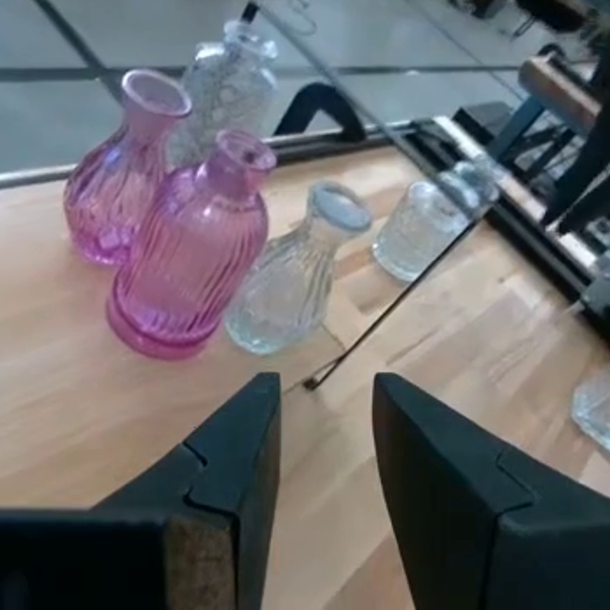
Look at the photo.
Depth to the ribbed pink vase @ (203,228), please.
27.8 centimeters

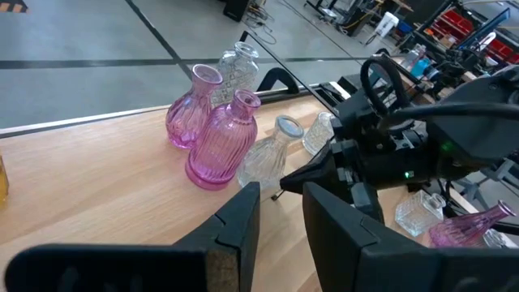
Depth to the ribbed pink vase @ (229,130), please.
28.9 centimeters

